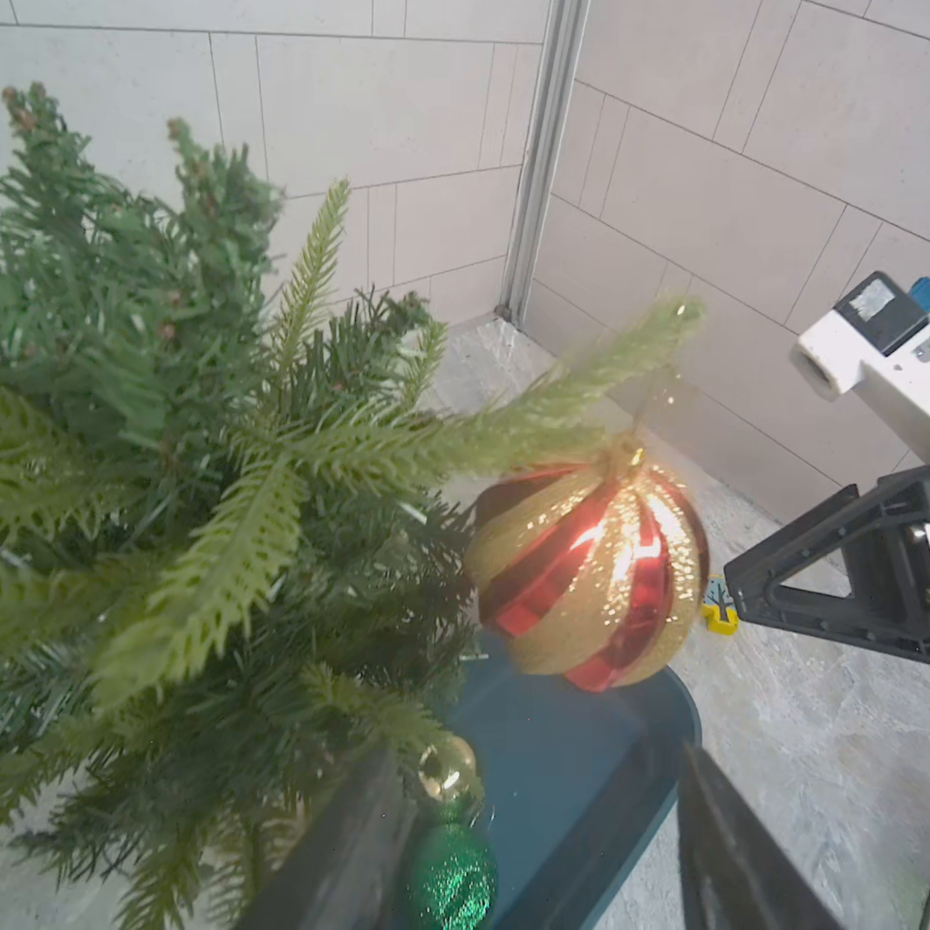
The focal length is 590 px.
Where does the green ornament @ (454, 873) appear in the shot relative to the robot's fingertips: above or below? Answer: The green ornament @ (454, 873) appears below the robot's fingertips in the shot.
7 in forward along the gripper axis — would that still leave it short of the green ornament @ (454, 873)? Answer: no
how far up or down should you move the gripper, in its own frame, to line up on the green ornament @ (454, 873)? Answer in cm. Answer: It's 27.4 cm down.
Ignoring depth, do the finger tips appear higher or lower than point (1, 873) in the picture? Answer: In the picture, the finger tips appear higher than point (1, 873).
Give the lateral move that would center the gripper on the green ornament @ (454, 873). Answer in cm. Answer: 5.0 cm to the left, roughly.
